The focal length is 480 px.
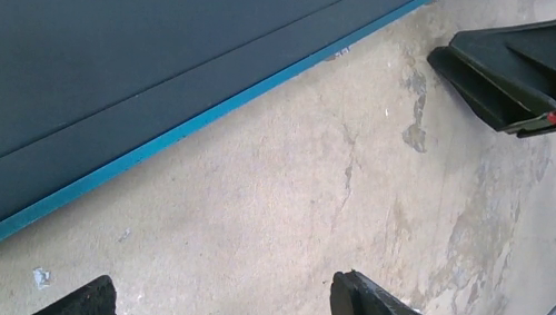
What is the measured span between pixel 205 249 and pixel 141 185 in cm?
4.6

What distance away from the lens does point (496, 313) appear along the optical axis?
0.460m

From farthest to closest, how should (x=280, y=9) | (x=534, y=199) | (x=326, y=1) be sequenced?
1. (x=534, y=199)
2. (x=326, y=1)
3. (x=280, y=9)

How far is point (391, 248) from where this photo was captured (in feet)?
1.103

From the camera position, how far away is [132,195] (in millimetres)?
201

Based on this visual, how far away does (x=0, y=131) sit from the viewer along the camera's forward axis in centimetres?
12.8

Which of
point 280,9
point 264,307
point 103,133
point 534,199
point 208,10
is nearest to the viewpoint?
point 103,133

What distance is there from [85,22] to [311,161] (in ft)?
0.526

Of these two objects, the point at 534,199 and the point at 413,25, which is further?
the point at 534,199

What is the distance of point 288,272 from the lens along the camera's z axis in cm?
26.5

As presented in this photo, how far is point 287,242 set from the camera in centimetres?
26.4

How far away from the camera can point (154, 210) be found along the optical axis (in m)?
0.207

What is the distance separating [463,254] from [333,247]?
0.571ft

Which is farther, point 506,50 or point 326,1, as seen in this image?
point 506,50

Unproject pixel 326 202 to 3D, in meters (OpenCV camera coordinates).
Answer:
(0.029, 0.027, 0.288)

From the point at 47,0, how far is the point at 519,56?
302 mm

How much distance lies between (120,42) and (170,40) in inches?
0.75

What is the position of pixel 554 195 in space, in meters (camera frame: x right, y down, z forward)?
(0.321, 0.045, 0.566)

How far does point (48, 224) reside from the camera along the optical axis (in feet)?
0.577

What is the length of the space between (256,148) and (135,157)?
0.100 metres

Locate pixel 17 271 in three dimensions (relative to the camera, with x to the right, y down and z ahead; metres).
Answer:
(-0.096, 0.042, 0.168)

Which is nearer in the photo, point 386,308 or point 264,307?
point 386,308

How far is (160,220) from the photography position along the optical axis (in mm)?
210
